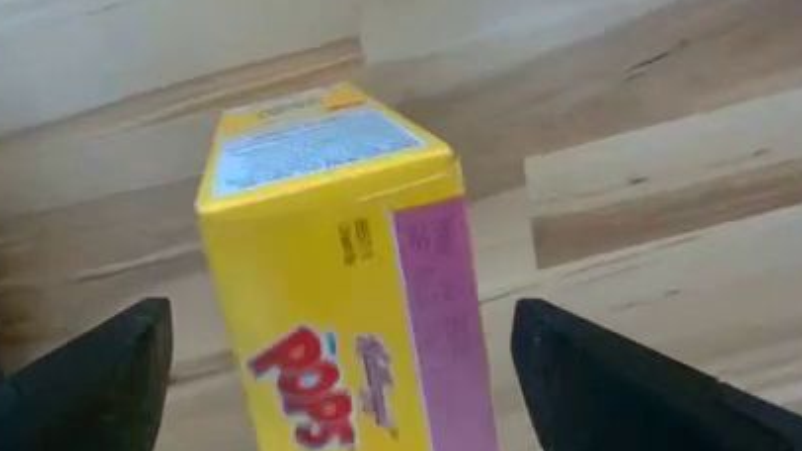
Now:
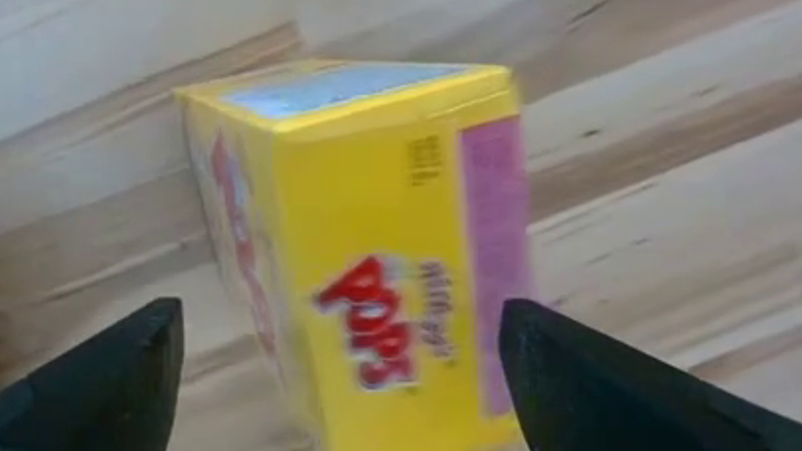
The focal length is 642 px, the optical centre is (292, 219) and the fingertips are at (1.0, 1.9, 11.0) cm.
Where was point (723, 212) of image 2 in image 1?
[763, 273]
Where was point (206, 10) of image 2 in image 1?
[272, 15]
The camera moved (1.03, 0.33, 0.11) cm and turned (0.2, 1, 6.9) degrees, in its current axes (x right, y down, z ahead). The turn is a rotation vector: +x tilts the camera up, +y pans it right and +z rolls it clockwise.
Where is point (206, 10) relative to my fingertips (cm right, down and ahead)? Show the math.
Match in image 1: (272, 15)
Lens distortion: small
Without the rotation = (272, 15) rotated by (-0.2, -1, -6.9) degrees = (237, 22)
Parallax in x = 237 - 206 = 31 px
Pixels from centre = 237 - 292 = -55 px
Depth = (focal length * move right - pixels from centre * move ahead) / parallax = (642 * 1.03 - (-55) * 0.11) / 31 = (661.26 - (-6.05)) / 31 = 667.31 / 31 = 21.5 cm
Right of the camera = (x - centre x) * depth / focal length = (206 - 292) * 21.5 / 642 = -2.9 cm
Down from the camera = (y - centre y) * depth / focal length = (10 - 219) * 21.5 / 642 = -7.0 cm
From the fingertips = (right, down, depth) - fingertips = (-2.9, -7.0, 21.5) - (1.0, 1.9, 11.0) = (-3.9, -8.9, 10.5) cm
If I closed now, would that point be between the fingertips? no
